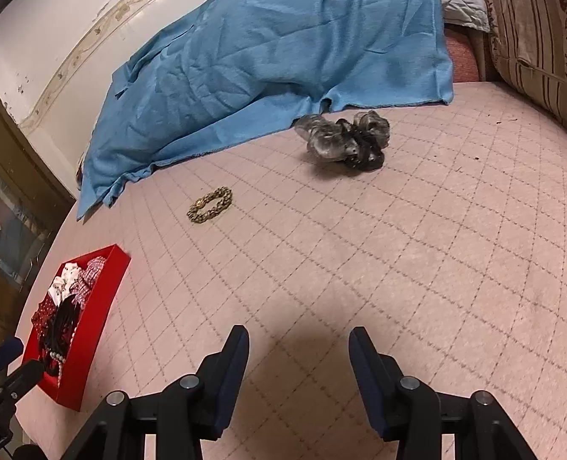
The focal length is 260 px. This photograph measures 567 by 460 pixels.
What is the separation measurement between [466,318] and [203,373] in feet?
0.522

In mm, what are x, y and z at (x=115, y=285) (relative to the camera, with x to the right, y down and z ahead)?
(-235, 68, 302)

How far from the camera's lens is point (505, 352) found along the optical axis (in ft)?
0.339

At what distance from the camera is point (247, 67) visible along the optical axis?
0.408 metres

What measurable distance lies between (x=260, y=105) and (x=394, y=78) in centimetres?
25.2

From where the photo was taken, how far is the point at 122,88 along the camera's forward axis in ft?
2.163

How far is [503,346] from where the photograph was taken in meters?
0.107

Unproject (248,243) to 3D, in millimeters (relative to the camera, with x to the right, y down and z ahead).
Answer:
(-35, 14, 262)

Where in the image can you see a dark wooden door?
(2, 210)

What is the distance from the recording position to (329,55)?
1.281 ft

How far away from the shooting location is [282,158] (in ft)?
1.155

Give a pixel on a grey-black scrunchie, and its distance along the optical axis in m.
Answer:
(345, 140), 0.247 m

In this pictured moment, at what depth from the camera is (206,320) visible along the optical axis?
0.213 m

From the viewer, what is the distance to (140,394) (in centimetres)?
17.8

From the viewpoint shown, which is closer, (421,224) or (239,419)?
(239,419)

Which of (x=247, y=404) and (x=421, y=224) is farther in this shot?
(x=421, y=224)

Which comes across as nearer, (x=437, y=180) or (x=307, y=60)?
(x=437, y=180)

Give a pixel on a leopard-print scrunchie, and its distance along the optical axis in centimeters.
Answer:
(210,204), 33.9 centimeters

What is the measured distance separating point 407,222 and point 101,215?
0.654 m

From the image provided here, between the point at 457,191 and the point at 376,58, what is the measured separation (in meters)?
0.330
